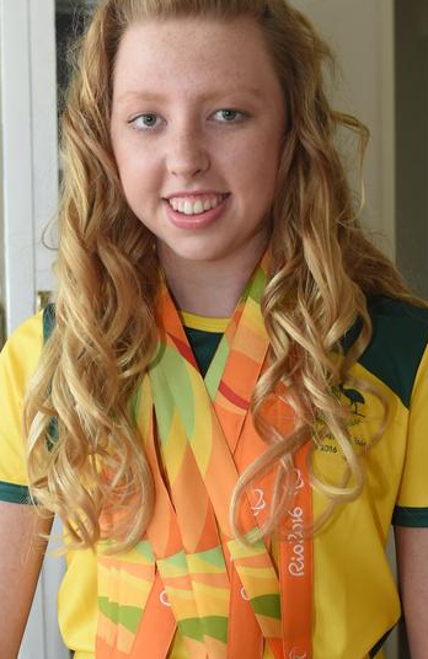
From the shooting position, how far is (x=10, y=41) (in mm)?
2131

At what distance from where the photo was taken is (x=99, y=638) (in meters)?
1.13

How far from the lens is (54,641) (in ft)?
7.21

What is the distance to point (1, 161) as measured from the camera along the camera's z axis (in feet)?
7.08

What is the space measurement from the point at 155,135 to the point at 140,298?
0.61 ft

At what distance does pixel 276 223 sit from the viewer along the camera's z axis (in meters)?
1.21

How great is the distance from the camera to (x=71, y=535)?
1.13 metres

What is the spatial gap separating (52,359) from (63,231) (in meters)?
0.17

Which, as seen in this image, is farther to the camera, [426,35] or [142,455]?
[426,35]

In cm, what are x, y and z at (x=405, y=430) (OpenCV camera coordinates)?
(21, 11, 113)

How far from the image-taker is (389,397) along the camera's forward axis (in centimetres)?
113

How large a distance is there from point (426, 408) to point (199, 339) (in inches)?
10.5

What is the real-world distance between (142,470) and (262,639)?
0.22 meters

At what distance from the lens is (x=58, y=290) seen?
1216mm

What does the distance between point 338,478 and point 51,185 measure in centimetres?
124

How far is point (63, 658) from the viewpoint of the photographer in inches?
87.3

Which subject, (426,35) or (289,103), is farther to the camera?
(426,35)

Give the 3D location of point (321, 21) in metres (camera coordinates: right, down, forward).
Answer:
(0.30, -0.85, 2.94)

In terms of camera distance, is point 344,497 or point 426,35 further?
point 426,35

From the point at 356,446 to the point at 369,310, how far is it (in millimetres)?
178

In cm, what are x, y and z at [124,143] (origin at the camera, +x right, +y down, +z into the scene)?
(-10, -20, 115)
